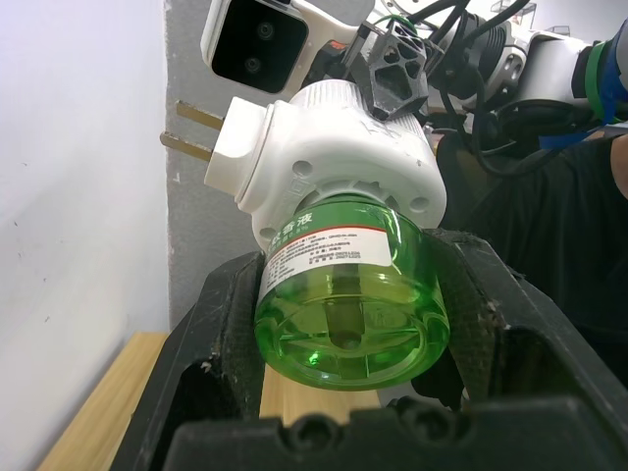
d(the surface at (402, 345), the surface at (431, 325))	10 mm
sensor-to-surface at (431, 325) distance	83 mm
camera-to-surface at (414, 236) distance	92 mm
the surface at (215, 281) depth (from camera)	83 mm
the surface at (402, 345) compared to the surface at (528, 51), nearer	The surface at (402, 345)
